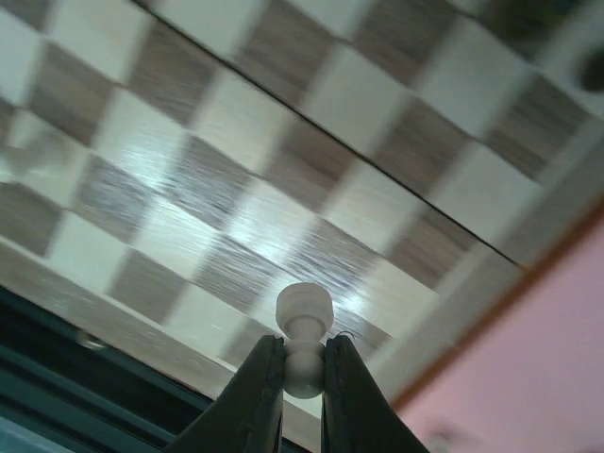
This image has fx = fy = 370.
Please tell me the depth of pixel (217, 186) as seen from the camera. It's 15 centimetres away.
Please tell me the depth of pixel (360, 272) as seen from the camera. It's 16 centimetres away.
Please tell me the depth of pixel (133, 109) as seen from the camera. It's 14 centimetres away.
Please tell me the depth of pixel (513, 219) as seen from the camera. It's 15 centimetres away.
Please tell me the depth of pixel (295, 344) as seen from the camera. It's 9 centimetres away.
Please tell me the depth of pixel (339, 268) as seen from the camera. It's 16 centimetres away.
